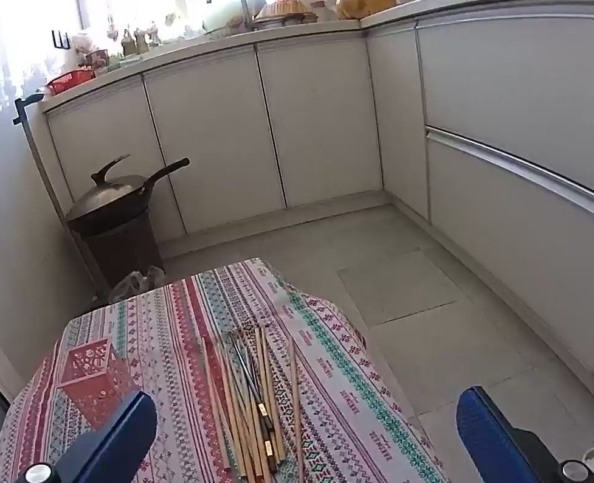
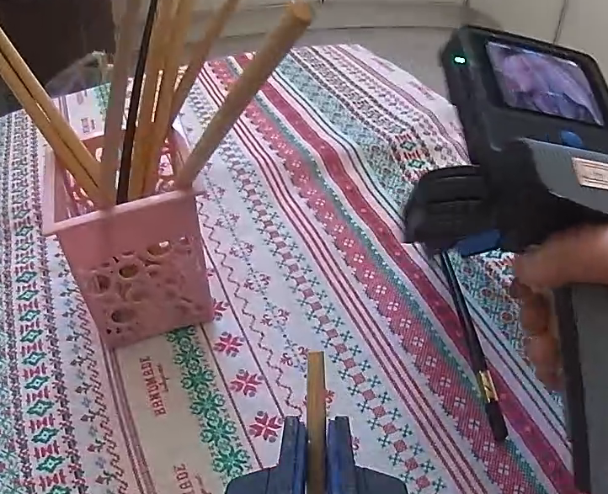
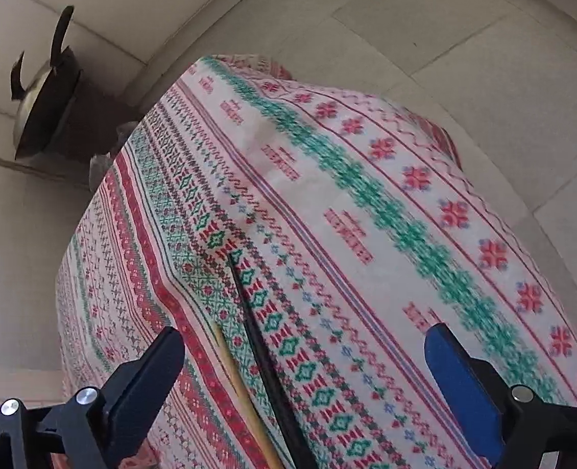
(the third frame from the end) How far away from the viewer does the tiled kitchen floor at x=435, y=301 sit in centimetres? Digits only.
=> 93.8
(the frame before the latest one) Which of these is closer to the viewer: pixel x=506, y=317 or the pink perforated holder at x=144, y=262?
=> pink perforated holder at x=144, y=262
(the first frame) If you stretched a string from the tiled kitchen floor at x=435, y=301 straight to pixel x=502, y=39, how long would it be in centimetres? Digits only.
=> 67.1
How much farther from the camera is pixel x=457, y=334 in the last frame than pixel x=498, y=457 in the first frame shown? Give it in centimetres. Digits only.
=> 5.2
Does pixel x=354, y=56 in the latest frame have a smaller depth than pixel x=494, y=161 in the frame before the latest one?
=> No
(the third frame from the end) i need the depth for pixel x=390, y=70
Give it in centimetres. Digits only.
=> 112.0
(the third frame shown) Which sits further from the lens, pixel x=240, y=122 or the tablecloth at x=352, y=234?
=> pixel x=240, y=122
